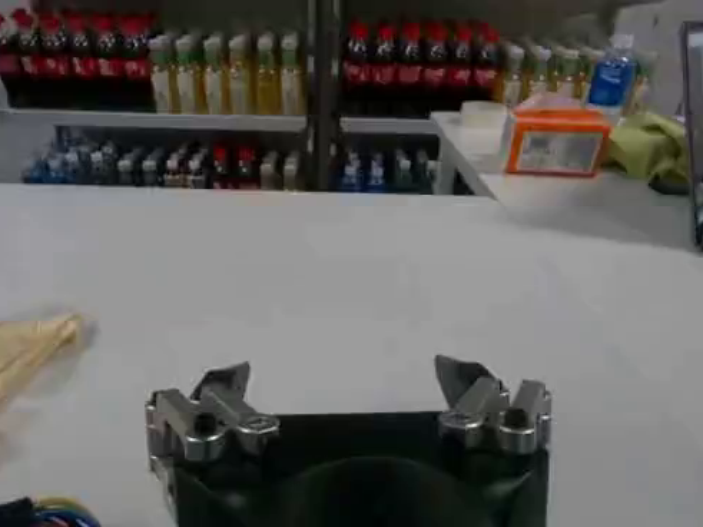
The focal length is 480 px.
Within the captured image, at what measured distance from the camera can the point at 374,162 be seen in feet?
4.902

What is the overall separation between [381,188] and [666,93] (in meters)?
0.864

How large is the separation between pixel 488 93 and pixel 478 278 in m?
1.042

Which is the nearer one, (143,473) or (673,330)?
(143,473)

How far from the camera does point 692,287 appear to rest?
51.0 centimetres

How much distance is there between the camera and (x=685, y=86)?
0.548 metres

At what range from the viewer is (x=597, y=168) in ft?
2.604

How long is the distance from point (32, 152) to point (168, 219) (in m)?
1.266

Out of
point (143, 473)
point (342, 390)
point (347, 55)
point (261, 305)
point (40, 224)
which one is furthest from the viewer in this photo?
point (347, 55)

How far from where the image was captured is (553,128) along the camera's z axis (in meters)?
0.758

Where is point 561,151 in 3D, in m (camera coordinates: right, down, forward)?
(0.337, -0.180, 0.774)

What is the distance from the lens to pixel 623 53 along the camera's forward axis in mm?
853

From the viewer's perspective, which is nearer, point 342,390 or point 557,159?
point 342,390

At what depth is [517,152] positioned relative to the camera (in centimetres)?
78.1

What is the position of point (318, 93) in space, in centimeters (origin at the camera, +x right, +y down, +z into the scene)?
(-8.8, -44.4, 124.8)

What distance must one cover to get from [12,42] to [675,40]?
184.1 cm

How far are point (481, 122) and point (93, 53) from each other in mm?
1056

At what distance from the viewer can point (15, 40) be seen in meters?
1.259

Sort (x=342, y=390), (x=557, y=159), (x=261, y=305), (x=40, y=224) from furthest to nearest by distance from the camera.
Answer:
(x=557, y=159) > (x=40, y=224) > (x=261, y=305) > (x=342, y=390)

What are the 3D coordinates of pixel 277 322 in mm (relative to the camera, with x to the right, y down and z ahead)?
(-66, 52, 416)

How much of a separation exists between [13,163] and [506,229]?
5.881 ft

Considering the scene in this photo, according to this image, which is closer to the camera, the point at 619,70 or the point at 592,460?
the point at 592,460

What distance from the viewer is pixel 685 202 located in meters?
0.726
